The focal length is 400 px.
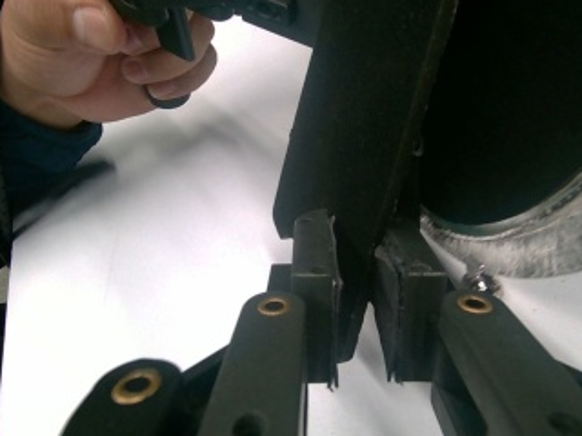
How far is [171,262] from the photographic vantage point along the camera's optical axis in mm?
197

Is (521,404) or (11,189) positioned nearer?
(521,404)

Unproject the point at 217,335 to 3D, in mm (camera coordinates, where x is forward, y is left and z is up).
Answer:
(159, 29, -47)

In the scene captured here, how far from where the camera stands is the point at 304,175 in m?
0.115

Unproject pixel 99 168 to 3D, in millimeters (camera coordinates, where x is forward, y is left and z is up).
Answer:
(293, 137, 36)

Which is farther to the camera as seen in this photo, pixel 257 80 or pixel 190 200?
pixel 257 80

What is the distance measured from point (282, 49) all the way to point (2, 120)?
0.184 metres

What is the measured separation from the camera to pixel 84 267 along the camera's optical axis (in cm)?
22.4

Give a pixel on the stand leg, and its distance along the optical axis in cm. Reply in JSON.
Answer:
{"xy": [370, 117], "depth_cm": 8.9}

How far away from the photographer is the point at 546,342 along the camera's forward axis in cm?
10.9

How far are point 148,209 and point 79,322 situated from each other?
0.228 ft

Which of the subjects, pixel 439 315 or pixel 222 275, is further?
pixel 222 275

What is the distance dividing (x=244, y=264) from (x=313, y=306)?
10.6 cm

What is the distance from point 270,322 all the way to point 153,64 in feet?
0.546

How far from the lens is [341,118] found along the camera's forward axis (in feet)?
0.318

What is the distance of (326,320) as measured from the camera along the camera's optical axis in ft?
0.244

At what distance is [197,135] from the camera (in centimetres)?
26.6

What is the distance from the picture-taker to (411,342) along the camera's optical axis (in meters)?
0.073
